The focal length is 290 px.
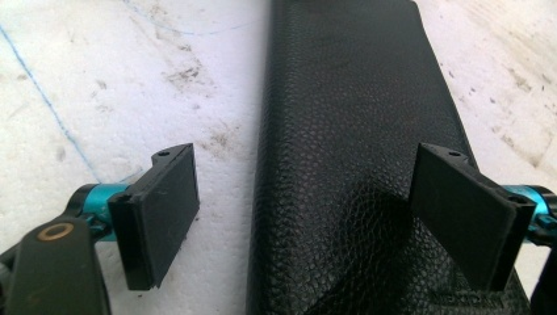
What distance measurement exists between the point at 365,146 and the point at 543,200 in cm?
5.0

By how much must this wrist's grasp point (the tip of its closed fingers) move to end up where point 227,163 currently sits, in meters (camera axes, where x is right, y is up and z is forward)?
(-0.030, 0.005, 0.001)

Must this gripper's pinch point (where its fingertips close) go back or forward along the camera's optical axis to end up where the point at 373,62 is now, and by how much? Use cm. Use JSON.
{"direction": "forward", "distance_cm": 2.7}

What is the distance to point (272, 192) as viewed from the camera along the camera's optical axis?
9.5 centimetres

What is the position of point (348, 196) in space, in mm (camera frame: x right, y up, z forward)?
(22, -12, 89)

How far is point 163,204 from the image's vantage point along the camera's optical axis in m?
0.068

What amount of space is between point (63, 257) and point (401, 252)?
0.266ft

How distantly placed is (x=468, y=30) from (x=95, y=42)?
254 mm

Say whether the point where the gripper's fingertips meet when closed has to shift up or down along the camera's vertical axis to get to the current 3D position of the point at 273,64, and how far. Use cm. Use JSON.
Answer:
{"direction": "up", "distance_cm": 4.9}

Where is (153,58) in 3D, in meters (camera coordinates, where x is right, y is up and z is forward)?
(-0.058, 0.046, 0.131)

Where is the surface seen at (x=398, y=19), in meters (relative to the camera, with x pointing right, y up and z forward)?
(0.071, 0.082, 0.167)

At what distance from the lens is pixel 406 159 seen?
102 mm

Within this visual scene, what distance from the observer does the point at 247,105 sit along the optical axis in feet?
0.431

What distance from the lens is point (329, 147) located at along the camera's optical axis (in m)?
0.108

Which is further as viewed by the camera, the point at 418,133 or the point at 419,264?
the point at 418,133

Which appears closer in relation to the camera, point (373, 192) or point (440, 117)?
point (373, 192)

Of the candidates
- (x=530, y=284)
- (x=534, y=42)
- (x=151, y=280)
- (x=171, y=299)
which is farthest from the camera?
(x=534, y=42)

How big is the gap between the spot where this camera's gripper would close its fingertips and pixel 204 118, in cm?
4.8

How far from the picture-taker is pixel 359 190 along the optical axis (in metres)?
0.090

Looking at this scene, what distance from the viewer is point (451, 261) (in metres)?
0.085

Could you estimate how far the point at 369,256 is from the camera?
0.263ft

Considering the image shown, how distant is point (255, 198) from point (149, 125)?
53 millimetres

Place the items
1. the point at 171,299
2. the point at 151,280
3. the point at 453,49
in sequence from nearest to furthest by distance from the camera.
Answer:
the point at 151,280, the point at 171,299, the point at 453,49

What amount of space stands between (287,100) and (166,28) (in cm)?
7.9

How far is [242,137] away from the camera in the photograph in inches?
4.80

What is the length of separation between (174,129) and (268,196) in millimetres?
51

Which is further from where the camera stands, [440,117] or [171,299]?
[440,117]
